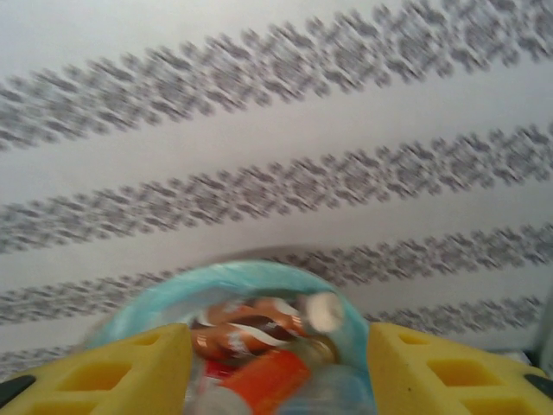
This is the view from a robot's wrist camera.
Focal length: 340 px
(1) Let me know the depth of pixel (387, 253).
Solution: 44.9 cm
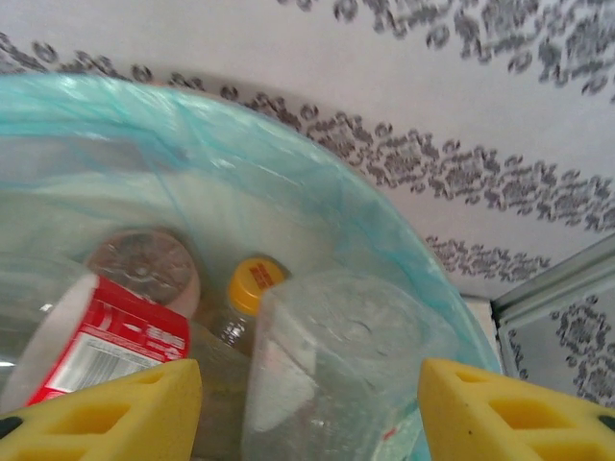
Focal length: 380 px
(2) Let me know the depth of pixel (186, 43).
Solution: 23.6 cm
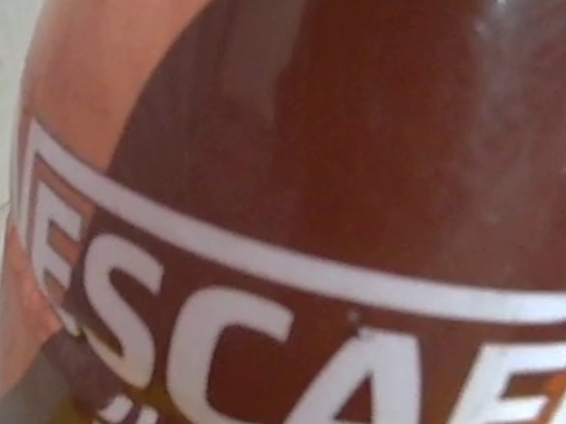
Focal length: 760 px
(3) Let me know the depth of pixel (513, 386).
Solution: 5.2 cm
